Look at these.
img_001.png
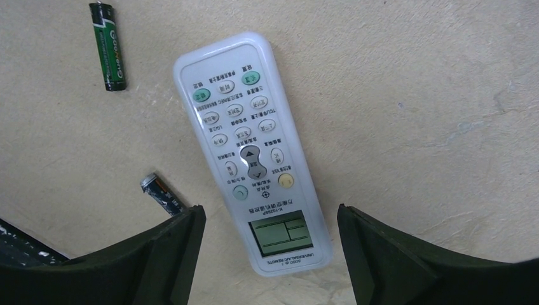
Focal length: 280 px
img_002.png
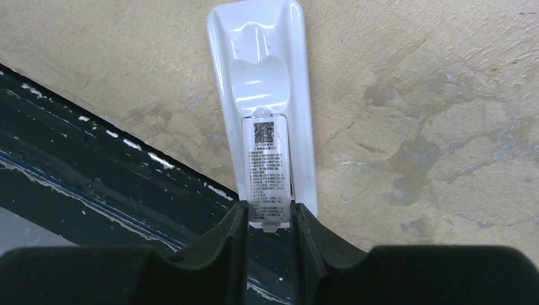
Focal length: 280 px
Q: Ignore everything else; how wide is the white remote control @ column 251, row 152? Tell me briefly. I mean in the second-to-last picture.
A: roughly 4.8 cm
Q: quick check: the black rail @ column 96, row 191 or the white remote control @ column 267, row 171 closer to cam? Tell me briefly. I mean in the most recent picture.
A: Closer: the white remote control
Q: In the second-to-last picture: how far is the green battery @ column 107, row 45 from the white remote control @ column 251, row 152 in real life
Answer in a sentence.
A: I get 9.4 cm.
